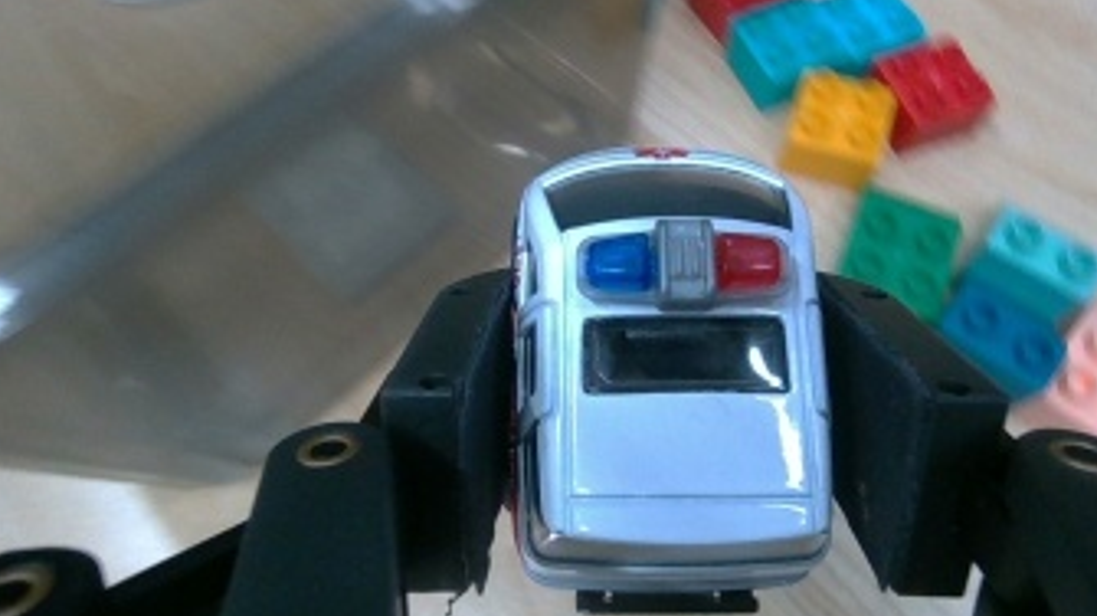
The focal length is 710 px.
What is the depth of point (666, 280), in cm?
8.2
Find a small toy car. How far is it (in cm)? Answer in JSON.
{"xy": [722, 316], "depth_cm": 8.4}
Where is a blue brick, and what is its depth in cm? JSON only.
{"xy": [1006, 339], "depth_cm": 19.6}
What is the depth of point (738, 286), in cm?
8.3
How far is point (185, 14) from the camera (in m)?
0.294
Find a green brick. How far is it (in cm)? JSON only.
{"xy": [905, 237], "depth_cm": 22.0}
